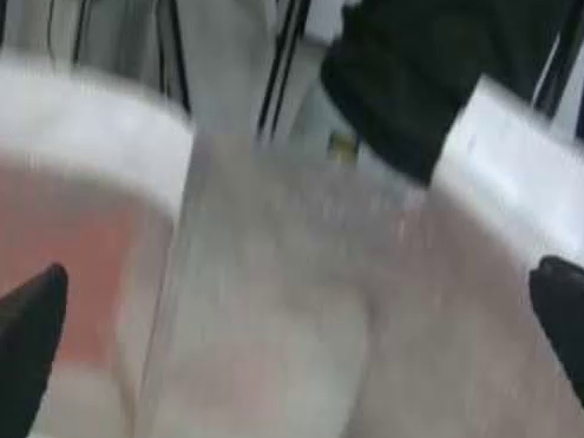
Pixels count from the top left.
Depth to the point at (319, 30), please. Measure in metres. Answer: 2.494 metres
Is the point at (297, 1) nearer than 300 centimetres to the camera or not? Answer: yes
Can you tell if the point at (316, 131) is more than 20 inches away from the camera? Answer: yes
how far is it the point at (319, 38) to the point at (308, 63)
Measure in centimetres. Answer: 10.1 centimetres
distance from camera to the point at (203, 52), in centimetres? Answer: 272.9 centimetres
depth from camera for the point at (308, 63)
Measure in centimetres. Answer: 256.6 centimetres
